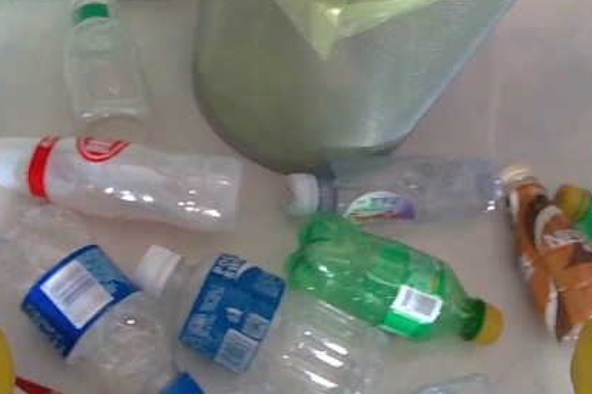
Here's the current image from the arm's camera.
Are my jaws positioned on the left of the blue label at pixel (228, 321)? Nope
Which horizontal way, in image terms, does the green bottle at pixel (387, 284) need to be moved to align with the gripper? Left
